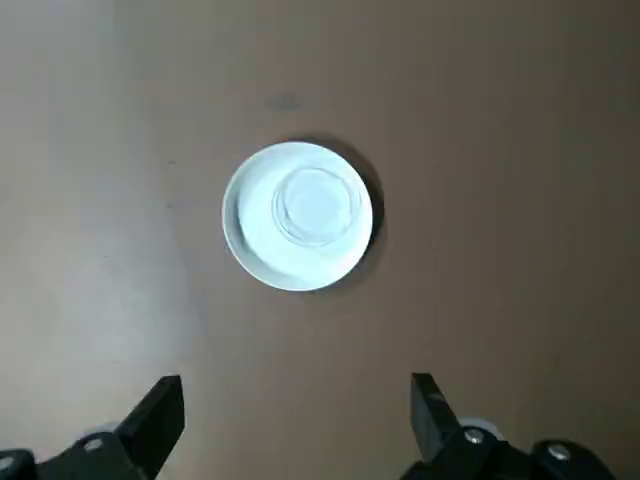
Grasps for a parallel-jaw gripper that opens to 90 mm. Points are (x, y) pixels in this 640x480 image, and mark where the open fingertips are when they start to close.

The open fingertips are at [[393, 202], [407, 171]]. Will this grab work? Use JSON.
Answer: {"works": false, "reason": "misses"}

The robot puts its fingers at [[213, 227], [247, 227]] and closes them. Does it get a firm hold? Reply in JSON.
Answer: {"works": true}

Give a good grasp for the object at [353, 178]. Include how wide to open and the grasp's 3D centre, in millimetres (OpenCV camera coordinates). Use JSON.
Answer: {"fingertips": [[306, 172], [323, 137]], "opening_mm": 47, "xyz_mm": [-8, -106, 474]}

